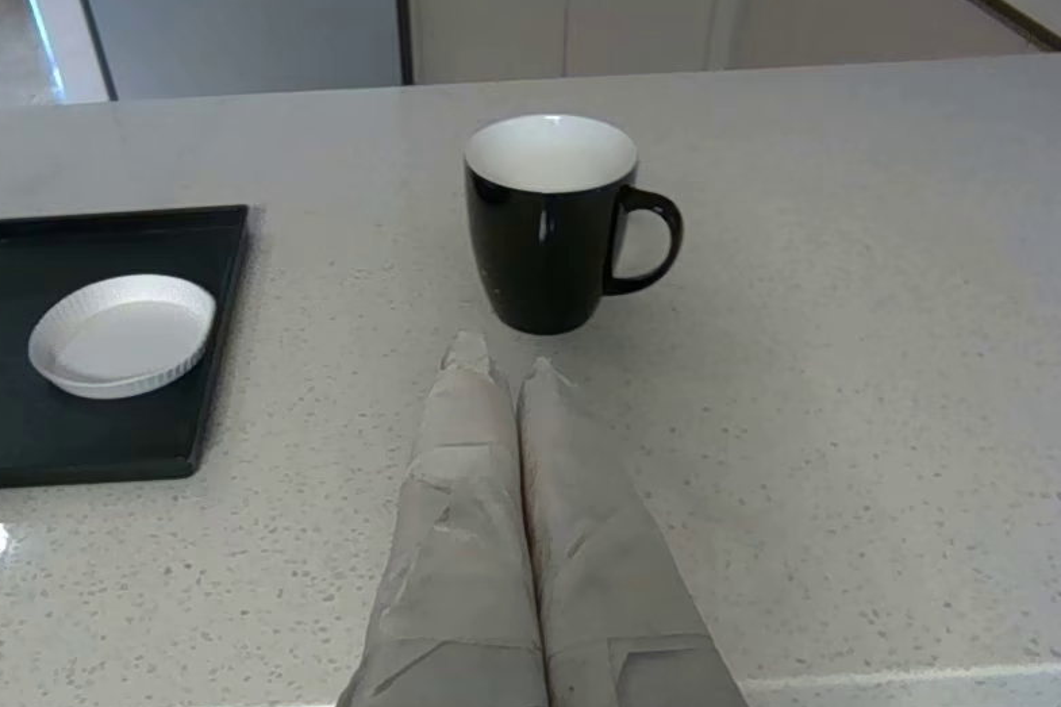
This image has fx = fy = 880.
- Is the breadth of the mug smaller than 14 centimetres? True or false?
= True
- What's the distance to the mug from the camera position? Report lengths in cm. No need to be exact.
= 43
